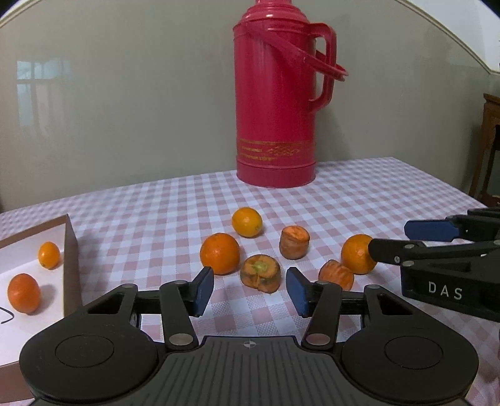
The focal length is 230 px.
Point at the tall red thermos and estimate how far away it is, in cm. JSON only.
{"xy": [275, 103], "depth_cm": 33.5}
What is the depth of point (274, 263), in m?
0.20
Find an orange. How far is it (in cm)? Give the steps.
Pixel: (219, 253)
Edges: (220, 232), (220, 275)
Size in pixels = 275 - 232 = 43 px
Real size ~ 4.0 cm
Distance from the camera = focal length * real size / size in pixels = 230 * 4.0 / 43 = 21.4 cm
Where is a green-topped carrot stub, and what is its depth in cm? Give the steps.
Pixel: (260, 274)
Edges: (256, 288), (268, 255)
Size in pixels = sqrt((268 - 256)**2 + (288 - 255)**2) = 35 px
Real size ~ 3.1 cm
Distance from the camera = focal length * real size / size in pixels = 230 * 3.1 / 35 = 20.4 cm
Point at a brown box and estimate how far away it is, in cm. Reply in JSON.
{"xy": [70, 250], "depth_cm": 20.0}
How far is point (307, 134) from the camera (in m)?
0.37
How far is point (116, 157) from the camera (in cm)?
44.0
